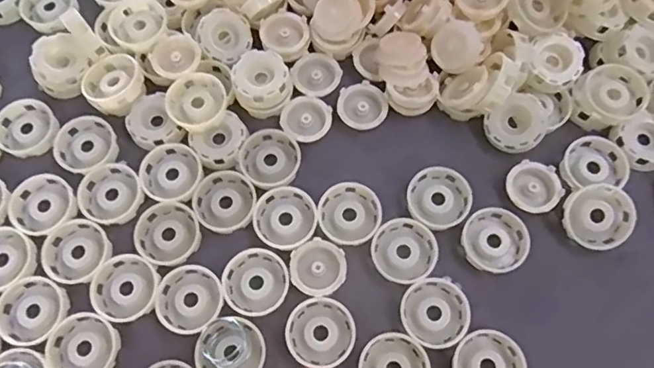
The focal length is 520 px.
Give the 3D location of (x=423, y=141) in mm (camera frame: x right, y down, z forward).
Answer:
(100, -44, 542)

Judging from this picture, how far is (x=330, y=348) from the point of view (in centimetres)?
47.3

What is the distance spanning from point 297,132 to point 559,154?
26.9cm

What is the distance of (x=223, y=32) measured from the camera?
572mm

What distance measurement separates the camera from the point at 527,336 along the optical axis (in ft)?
1.612

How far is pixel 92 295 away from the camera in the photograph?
49.4cm

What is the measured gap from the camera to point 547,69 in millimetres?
537

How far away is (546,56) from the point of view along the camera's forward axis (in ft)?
1.762

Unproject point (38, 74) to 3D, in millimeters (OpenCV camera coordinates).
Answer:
(-294, -112, 535)

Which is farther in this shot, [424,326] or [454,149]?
[454,149]

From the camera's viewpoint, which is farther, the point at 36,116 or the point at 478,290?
the point at 36,116

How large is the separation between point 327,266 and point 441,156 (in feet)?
0.532

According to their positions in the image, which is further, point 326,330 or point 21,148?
point 21,148

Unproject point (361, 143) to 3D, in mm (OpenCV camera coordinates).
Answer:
(36, -42, 546)

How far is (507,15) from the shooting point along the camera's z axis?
535mm

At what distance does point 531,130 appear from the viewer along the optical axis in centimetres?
51.8

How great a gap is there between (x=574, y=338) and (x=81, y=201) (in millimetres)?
496

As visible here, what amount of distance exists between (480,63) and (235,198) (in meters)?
0.283

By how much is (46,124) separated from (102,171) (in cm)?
9.4

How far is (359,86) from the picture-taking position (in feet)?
1.831

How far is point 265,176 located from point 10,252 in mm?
257
